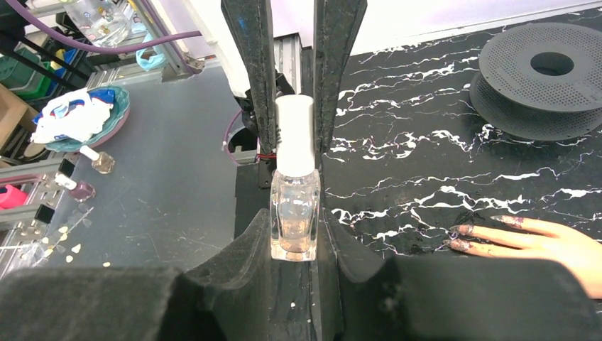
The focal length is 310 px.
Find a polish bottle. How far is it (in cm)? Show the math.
Pixel: (295, 180)
Edges: (291, 261), (300, 95)
Apparent size = √((300 − 291)² + (261 − 95)²) = 166 px
Physical size ≈ 7.1 cm
Distance from the camera = focal length × physical size / apparent size = 310 × 7.1 / 166 = 13.3 cm
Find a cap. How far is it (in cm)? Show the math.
Pixel: (295, 161)
Edges: (294, 94), (296, 176)
Apparent size = √((296 − 294)² + (176 − 94)²) = 82 px
Physical size ≈ 3.3 cm
Distance from the camera = focal length × physical size / apparent size = 310 × 3.3 / 82 = 12.5 cm
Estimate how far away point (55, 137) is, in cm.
63.3
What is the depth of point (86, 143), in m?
0.637
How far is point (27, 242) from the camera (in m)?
0.574
